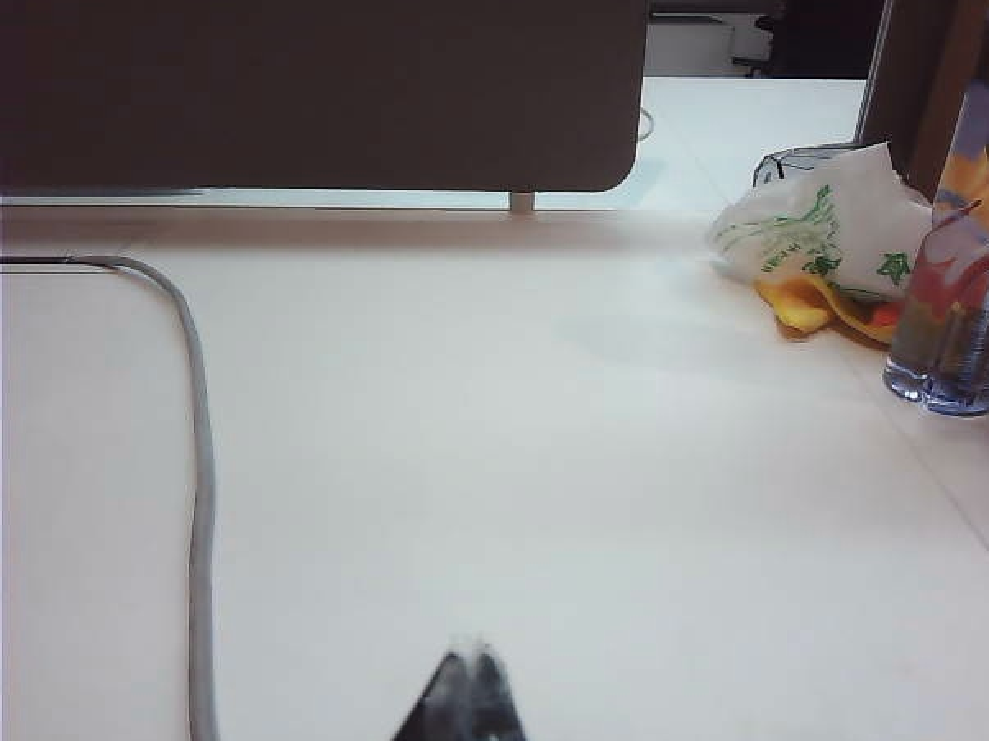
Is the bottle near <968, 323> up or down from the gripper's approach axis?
down
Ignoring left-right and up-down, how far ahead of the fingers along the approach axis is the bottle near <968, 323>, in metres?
0.292 m
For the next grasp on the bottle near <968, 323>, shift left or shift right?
right
